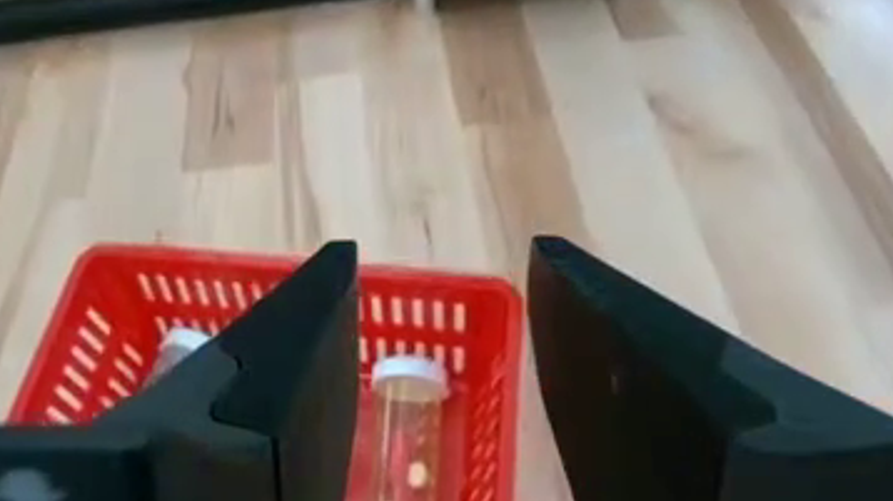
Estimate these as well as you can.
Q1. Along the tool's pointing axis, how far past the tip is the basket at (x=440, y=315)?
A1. 5.5 in along the approach axis.

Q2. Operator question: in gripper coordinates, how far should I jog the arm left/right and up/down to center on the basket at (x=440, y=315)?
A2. The gripper should go 0.4 in to the right and 3.7 in down.

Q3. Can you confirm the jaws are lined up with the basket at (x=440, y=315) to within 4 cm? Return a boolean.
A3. false

